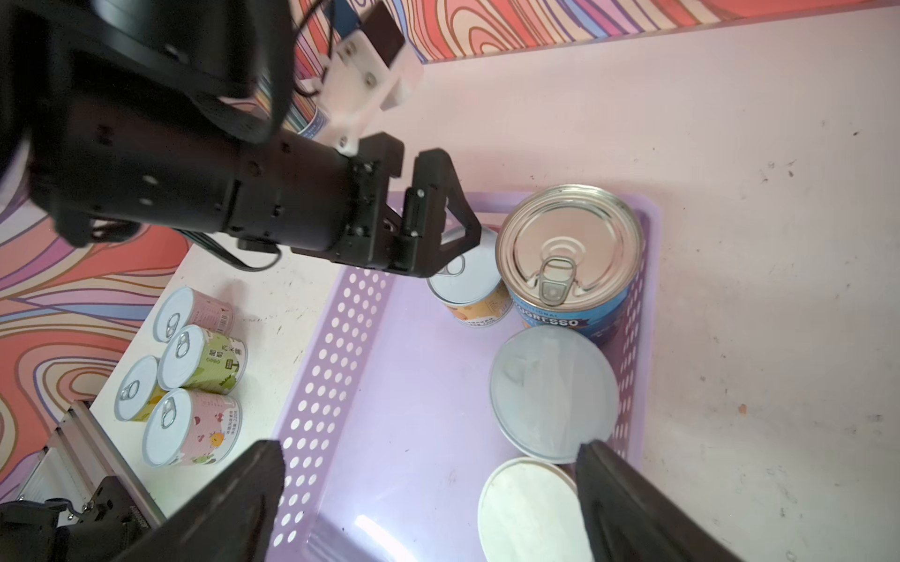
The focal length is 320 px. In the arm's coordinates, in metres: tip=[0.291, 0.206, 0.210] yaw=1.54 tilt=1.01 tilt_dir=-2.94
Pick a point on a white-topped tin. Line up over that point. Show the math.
White-topped tin: pixel (528, 506)
Spot straight below the gripper: (507, 464)
Gap right in the picture ≈ 0.011 m
Gap up in the picture ≈ -0.021 m
Picture right, in the arm's axes = (cos(yaw), sin(yaw)) = (cos(1.54), sin(1.54)) = (0.031, 1.000)
Picture up, in the arm's axes = (-sin(yaw), cos(yaw)) = (-1.000, 0.031)
Move = gap right · picture right + gap up · picture up = 0.011 · (0.031, 1.000) + (-0.021) · (-1.000, 0.031) = (0.021, 0.010) m
New position = tip + move = (0.291, 0.206) + (0.021, 0.010) = (0.312, 0.216) m
Distance to move = √(0.021² + 0.010²) = 0.023 m
Lined up to begin with (within 0.02 m)? 0.023 ≥ 0.02, so no
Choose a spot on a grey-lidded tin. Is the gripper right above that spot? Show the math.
Grey-lidded tin: pixel (553, 395)
Spot straight below the gripper: (507, 464)
Gap right in the picture ≈ 0.035 m
Gap up in the picture ≈ 0.034 m
Picture right, in the arm's axes = (cos(yaw), sin(yaw)) = (cos(1.54), sin(1.54)) = (0.031, 1.000)
Picture up, in the arm's axes = (-sin(yaw), cos(yaw)) = (-1.000, 0.031)
Move = gap right · picture right + gap up · picture up = 0.035 · (0.031, 1.000) + 0.034 · (-1.000, 0.031) = (-0.033, 0.036) m
New position = tip + move = (0.291, 0.206) + (-0.033, 0.036) = (0.258, 0.242) m
Distance to move = √((-0.033)² + 0.036²) = 0.049 m
Lined up (within 0.02 m)? 0.049 ≥ 0.02, so no
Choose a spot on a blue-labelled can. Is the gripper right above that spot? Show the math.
Blue-labelled can: pixel (569, 252)
Spot straight below the gripper: (507, 464)
Gap right in the picture ≈ 0.058 m
Gap up in the picture ≈ 0.111 m
Picture right, in the arm's axes = (cos(yaw), sin(yaw)) = (cos(1.54), sin(1.54)) = (0.031, 1.000)
Picture up, in the arm's axes = (-sin(yaw), cos(yaw)) = (-1.000, 0.031)
Move = gap right · picture right + gap up · picture up = 0.058 · (0.031, 1.000) + 0.111 · (-1.000, 0.031) = (-0.109, 0.061) m
New position = tip + move = (0.291, 0.206) + (-0.109, 0.061) = (0.182, 0.267) m
Distance to move = √((-0.109)² + 0.061²) = 0.125 m
Lined up (within 0.02 m)? 0.125 ≥ 0.02, so no
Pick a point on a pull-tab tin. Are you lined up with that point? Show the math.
Pull-tab tin: pixel (467, 287)
Spot straight below the gripper: (507, 464)
Gap right in the picture ≈ -0.022 m
Gap up in the picture ≈ 0.125 m
Picture right, in the arm's axes = (cos(yaw), sin(yaw)) = (cos(1.54), sin(1.54)) = (0.031, 1.000)
Picture up, in the arm's axes = (-sin(yaw), cos(yaw)) = (-1.000, 0.031)
Move = gap right · picture right + gap up · picture up = -0.022 · (0.031, 1.000) + 0.125 · (-1.000, 0.031) = (-0.126, -0.018) m
New position = tip + move = (0.291, 0.206) + (-0.126, -0.018) = (0.165, 0.188) m
Distance to move = √((-0.126)² + (-0.018)²) = 0.127 m
Lined up (within 0.02 m)? 0.127 ≥ 0.02, so no
